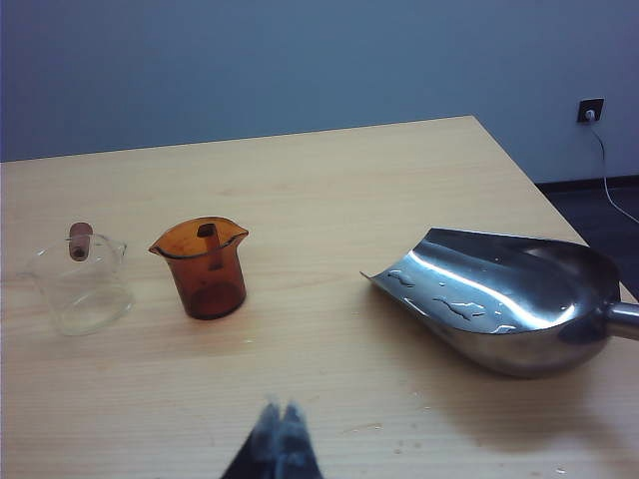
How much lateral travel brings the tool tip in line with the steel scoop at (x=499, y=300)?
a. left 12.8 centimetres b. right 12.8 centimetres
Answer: b. right 12.8 centimetres
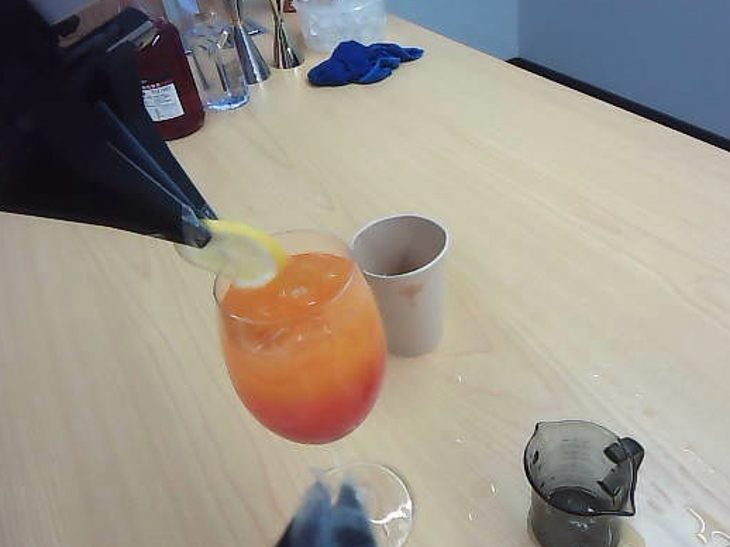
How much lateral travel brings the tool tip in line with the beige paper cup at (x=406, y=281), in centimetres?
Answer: Right 1.0 centimetres
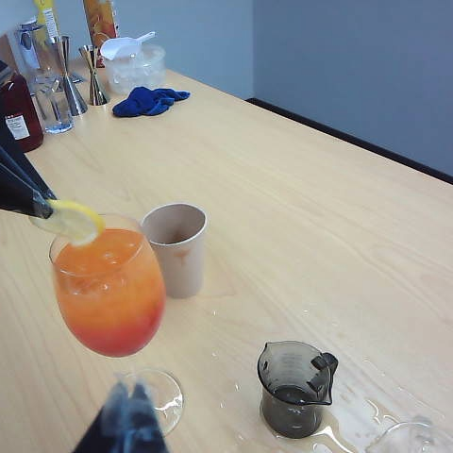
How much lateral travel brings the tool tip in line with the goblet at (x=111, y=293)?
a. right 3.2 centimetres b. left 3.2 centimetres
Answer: b. left 3.2 centimetres
